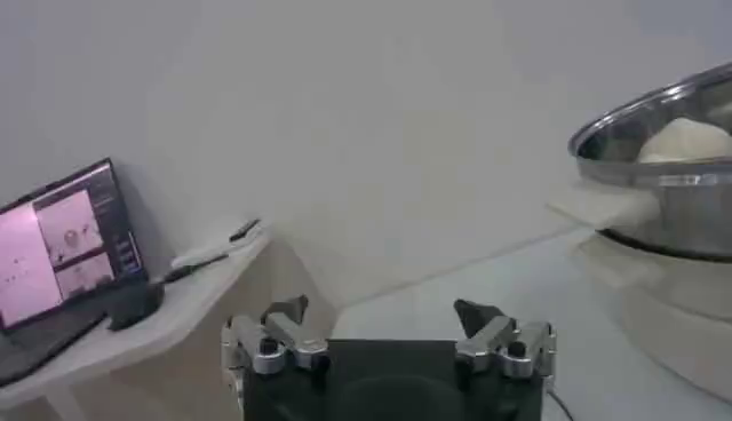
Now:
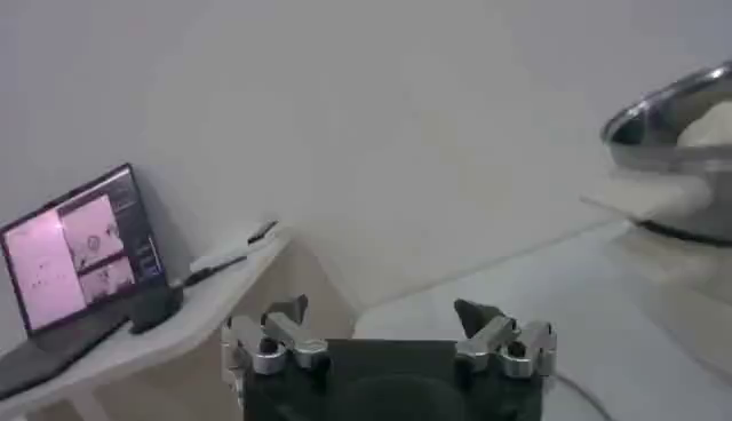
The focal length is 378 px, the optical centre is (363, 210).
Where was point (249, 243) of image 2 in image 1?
[231, 240]
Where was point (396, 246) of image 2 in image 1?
[376, 246]
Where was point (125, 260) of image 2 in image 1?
[104, 256]
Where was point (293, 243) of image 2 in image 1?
[274, 242]
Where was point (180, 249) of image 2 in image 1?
[160, 247]
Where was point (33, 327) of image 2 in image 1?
[7, 324]
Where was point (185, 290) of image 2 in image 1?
[166, 287]
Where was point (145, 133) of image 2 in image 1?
[127, 128]
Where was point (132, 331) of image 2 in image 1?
[110, 328]
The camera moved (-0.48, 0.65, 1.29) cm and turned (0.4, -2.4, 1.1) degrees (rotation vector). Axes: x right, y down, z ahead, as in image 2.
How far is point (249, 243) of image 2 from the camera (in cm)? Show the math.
Match in image 1: (231, 240)
Lens distortion: small
Corrected for the turn = (231, 240) rotated by (-0.4, 2.4, -1.1) degrees = (249, 245)
Parallax in y = 245 − 243 = 2 px, too small to triangulate
Depth ≈ 65.6 cm
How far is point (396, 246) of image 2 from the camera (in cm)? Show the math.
Match in image 1: (376, 246)
Lens distortion: small
Corrected for the turn = (376, 246) rotated by (-0.4, 2.4, -1.1) degrees = (393, 248)
Parallax in x = 393 − 396 = -3 px, too small to triangulate
Depth ≈ 71.2 cm
